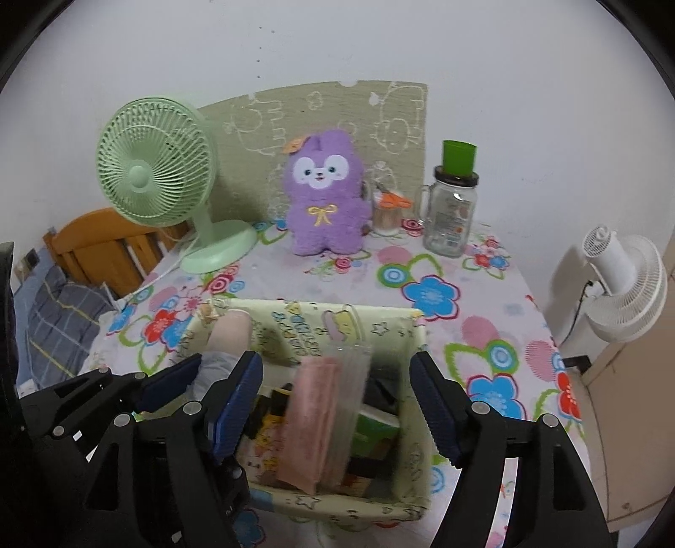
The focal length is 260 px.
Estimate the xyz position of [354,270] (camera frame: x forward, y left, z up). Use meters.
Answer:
(0.394, -0.028, 0.028)

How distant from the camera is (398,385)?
0.21 m

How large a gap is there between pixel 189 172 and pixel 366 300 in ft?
0.99

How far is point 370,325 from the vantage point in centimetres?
20.6

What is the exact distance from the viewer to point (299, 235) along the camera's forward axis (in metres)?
0.41

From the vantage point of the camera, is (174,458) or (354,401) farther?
(354,401)

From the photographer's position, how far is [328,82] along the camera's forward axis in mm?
348

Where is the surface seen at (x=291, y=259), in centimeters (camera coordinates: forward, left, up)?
(43.2, 7.4, 5.0)

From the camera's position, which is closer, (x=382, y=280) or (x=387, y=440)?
(x=387, y=440)

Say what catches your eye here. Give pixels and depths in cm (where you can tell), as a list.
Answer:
- white fan (625,278)
- pink packet (321,417): 14.3 cm
- roll (230,337): 15.0 cm
- storage box (414,346)

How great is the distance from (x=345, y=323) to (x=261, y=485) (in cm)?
14.0

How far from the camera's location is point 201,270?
16.56 inches

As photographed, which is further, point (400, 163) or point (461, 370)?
point (400, 163)

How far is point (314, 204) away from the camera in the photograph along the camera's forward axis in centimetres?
38.7

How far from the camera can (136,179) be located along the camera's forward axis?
0.25 m

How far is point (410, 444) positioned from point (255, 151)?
52.5 cm

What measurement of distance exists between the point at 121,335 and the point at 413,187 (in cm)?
59.7

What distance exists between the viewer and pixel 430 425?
84mm
